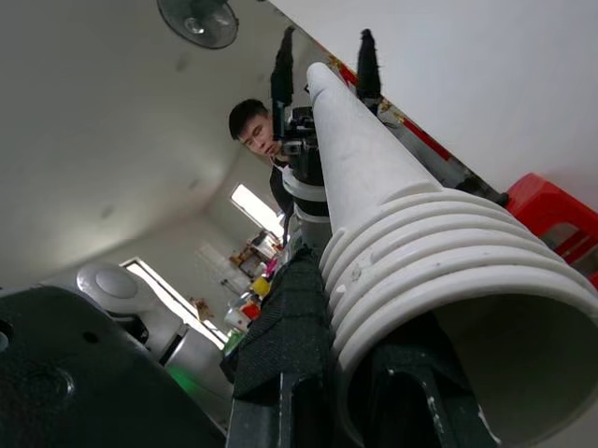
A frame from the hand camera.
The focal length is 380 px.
Measured from the camera, the closer of the surface at [411, 234] and the surface at [390, 183] is the surface at [411, 234].
The surface at [329, 397] appears at a camera distance of 2.5in.
The surface at [376, 175] has a depth from the camera of 4.0in.
